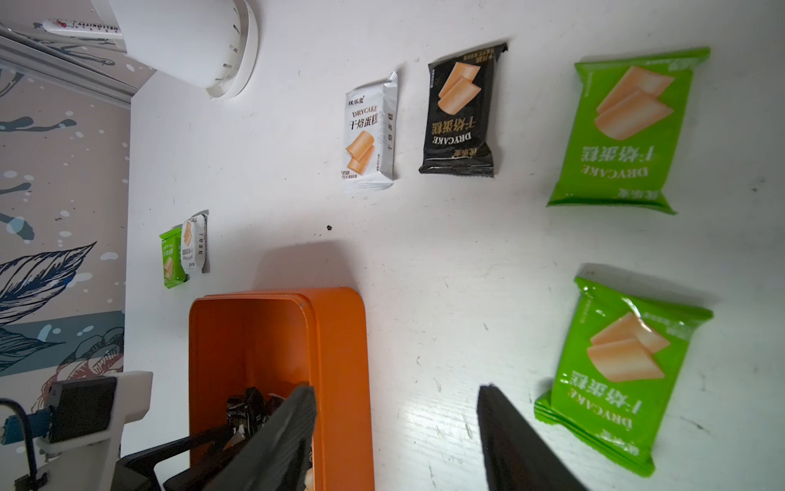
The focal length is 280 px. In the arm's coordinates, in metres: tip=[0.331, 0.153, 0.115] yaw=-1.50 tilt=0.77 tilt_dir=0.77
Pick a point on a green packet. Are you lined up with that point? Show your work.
Green packet: at (625, 374)
Where the gripper would land if it went straight down: (478, 338)
Offset right in the image ≈ 0.074 m
Offset up in the image ≈ -0.004 m
Image right, in the arm's axes = (cos(yaw), sin(yaw)) = (cos(-1.50), sin(-1.50)) = (0.071, -0.997)
Image up, in the arm's axes = (-sin(yaw), cos(yaw)) = (0.997, 0.071)
Move = offset right × image right + offset up × image up = 0.074 × (0.071, -0.997) + (-0.004) × (0.997, 0.071) = (0.001, -0.074) m
Goal = tip + move = (0.331, 0.153) + (0.001, -0.074) = (0.332, 0.079) m
Distance to move = √(0.001² + (-0.074)²) = 0.074 m
Lined up (within 0.02 m)? 0.074 ≥ 0.02, so no
